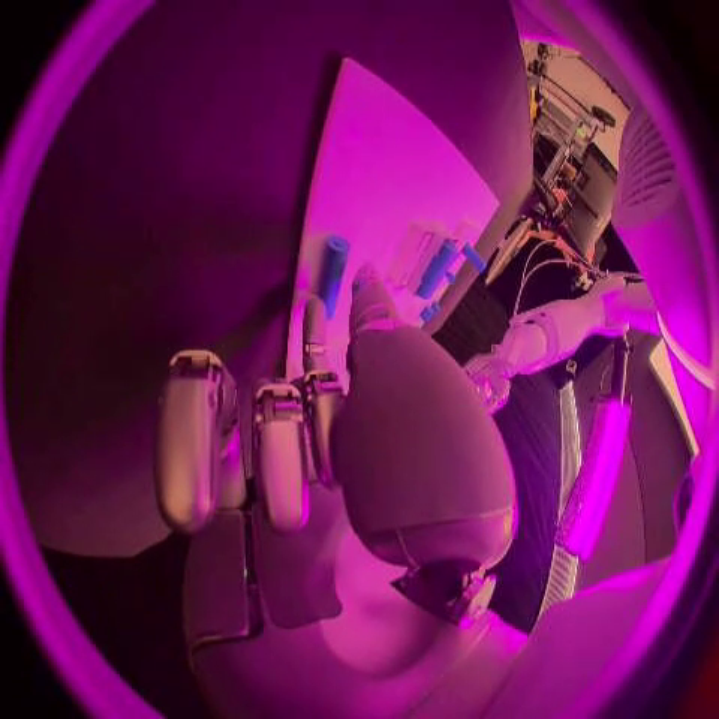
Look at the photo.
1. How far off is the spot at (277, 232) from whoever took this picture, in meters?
Roughly 0.091 meters
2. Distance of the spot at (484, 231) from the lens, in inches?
Roughly 12.8 inches
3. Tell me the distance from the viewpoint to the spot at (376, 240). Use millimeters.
Roughly 144 millimeters
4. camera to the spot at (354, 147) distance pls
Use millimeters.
Roughly 80 millimeters
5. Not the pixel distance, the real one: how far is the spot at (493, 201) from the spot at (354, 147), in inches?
Roughly 12.4 inches
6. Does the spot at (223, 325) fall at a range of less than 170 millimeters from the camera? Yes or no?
Yes
